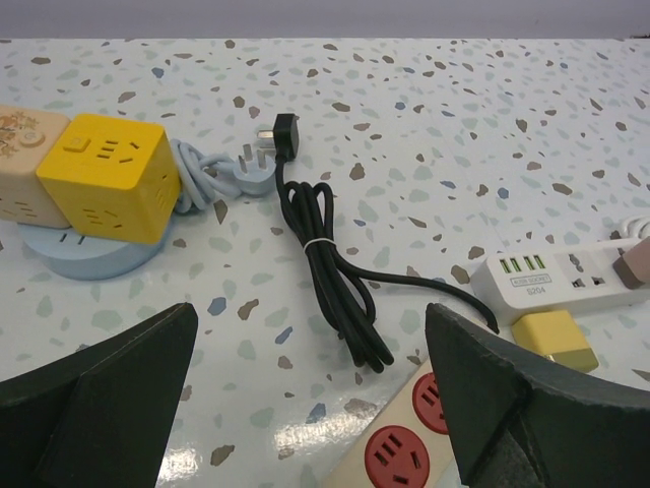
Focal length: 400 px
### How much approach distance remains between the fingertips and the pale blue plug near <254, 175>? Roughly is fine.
Close to 19 cm.

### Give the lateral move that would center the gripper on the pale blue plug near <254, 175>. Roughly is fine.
Roughly 6 cm to the left.

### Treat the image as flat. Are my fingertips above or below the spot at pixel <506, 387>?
The fingertips appear above the spot at pixel <506, 387> in the image.

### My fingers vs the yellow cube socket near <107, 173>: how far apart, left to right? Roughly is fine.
Estimate: 12 cm to the left.

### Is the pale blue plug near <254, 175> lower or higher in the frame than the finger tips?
In the frame, the pale blue plug near <254, 175> appears higher than the finger tips.

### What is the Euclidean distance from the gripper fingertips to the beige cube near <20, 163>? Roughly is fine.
21 cm away.

